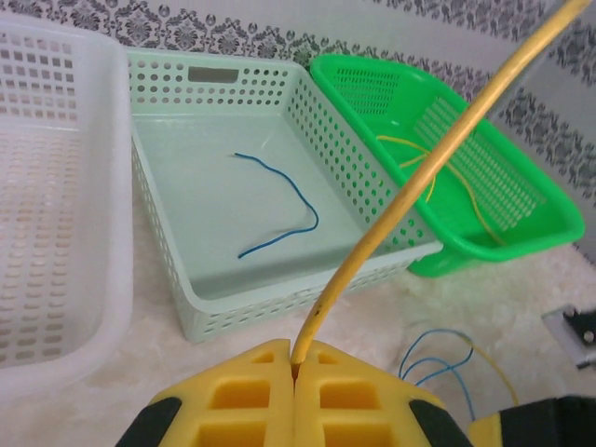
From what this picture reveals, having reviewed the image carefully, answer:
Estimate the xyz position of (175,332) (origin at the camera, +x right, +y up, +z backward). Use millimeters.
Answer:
(-96, -87, -300)

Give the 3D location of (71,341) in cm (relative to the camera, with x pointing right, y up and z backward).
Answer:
(-16.2, -8.4, -26.7)

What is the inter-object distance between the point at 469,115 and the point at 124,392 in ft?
0.93

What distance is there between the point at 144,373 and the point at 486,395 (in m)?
0.32

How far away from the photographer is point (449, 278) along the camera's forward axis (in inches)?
17.66

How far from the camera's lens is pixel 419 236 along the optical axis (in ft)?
1.23

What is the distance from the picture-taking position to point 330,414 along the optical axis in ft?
0.20

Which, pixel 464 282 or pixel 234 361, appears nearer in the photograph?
pixel 234 361

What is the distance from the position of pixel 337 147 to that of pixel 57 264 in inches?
12.92

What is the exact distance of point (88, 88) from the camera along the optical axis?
14.87 inches

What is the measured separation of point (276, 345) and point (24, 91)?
1.377ft

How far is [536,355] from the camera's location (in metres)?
0.41

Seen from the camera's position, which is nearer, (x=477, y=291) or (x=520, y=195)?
(x=477, y=291)

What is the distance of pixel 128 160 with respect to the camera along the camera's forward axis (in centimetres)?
26.2

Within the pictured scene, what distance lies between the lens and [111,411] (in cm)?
25.1

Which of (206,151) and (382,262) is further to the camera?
(206,151)

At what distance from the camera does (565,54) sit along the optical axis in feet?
2.17
